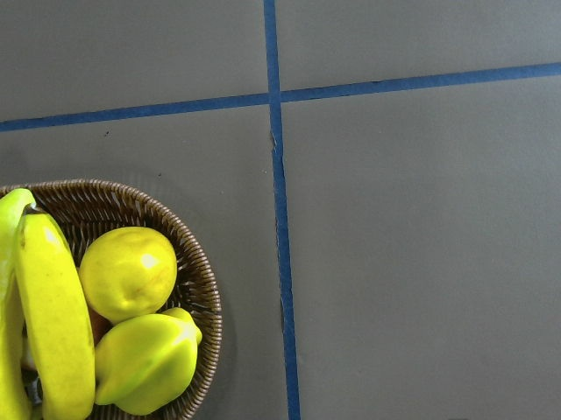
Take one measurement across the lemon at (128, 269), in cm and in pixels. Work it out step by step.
Actual size ≈ 6.8 cm
Edges: (116, 229), (142, 314)
Size in the image = √((142 − 116)² + (314 − 229)²) = 89 px
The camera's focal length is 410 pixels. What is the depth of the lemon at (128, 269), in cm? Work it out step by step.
Depth = focal length × actual size ÷ size in the image = 410 × 6.8 ÷ 89 = 31.3 cm
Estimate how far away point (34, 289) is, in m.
0.257
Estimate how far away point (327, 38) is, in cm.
35.4
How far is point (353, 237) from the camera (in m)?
0.348
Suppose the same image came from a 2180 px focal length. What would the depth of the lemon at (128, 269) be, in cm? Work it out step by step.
Depth = focal length × actual size ÷ size in the image = 2180 × 6.8 ÷ 89 = 166.6 cm
